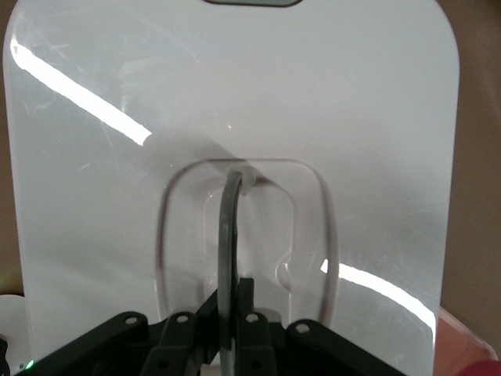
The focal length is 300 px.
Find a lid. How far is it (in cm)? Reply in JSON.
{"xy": [234, 94], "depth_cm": 15.1}
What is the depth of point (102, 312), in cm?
17.0
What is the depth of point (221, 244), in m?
0.120
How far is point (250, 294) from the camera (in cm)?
14.1
